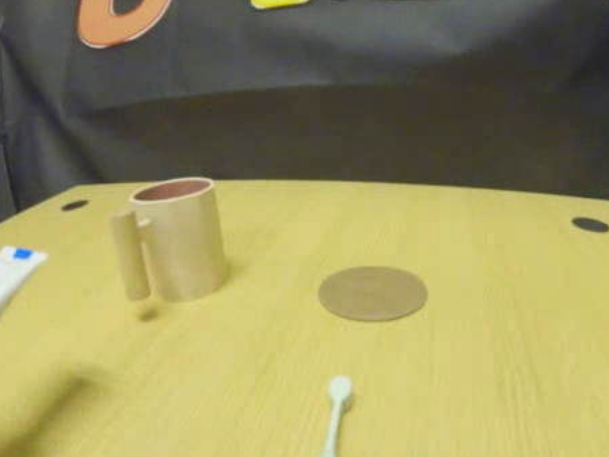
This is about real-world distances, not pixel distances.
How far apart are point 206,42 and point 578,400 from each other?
2.645ft

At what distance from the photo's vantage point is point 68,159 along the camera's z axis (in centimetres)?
93.6

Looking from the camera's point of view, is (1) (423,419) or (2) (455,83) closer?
(1) (423,419)

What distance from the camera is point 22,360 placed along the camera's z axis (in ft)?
1.015

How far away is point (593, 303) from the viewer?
31.8 cm

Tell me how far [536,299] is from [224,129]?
2.029 feet

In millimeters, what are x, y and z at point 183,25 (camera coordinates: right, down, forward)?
(-243, -448, 727)

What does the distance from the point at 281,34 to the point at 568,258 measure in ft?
1.923

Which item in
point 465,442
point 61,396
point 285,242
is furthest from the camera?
point 285,242

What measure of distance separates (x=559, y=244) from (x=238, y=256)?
36.9 centimetres

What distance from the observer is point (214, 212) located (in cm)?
39.5

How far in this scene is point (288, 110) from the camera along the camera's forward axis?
0.713 metres

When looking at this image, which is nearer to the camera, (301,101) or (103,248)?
(103,248)

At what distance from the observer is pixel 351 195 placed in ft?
2.158

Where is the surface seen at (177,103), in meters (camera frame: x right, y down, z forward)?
(-0.248, -0.275, 0.780)

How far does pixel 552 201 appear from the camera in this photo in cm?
58.7

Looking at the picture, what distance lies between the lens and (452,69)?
591mm

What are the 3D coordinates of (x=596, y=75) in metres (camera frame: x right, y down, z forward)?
(0.413, -0.281, 0.502)

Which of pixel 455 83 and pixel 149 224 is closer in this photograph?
pixel 149 224

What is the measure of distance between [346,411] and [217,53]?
0.711 meters

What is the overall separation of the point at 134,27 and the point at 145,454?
0.880m

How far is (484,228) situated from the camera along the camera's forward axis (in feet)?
1.641

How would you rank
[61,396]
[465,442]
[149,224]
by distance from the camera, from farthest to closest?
[149,224]
[61,396]
[465,442]
